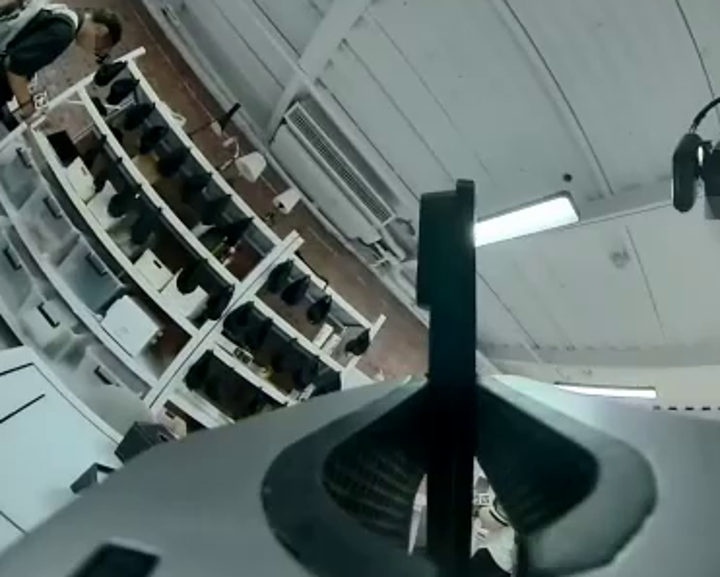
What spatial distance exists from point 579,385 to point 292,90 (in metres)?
4.43

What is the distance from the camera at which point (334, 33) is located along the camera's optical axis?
64.66 inches

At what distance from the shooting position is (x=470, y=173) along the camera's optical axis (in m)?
2.01

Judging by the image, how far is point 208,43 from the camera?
273.5 cm

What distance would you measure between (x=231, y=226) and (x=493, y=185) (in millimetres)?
1994

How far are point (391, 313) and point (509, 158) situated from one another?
2379mm

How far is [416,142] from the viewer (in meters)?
2.11

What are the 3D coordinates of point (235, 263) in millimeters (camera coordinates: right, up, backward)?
(-1176, 210, -2829)

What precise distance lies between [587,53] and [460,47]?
2.464 feet

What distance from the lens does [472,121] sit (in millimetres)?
1650

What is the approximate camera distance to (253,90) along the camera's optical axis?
2.90 metres

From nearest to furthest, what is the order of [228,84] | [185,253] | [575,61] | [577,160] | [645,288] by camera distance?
[575,61] → [577,160] → [645,288] → [185,253] → [228,84]

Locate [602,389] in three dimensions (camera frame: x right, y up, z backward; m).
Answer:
(2.605, -1.301, -2.574)

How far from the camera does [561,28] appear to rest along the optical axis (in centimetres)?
85.7

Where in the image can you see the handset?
[447,309]

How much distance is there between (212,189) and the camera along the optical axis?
2.23 meters

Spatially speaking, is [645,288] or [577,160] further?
[645,288]

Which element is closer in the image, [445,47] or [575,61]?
[575,61]
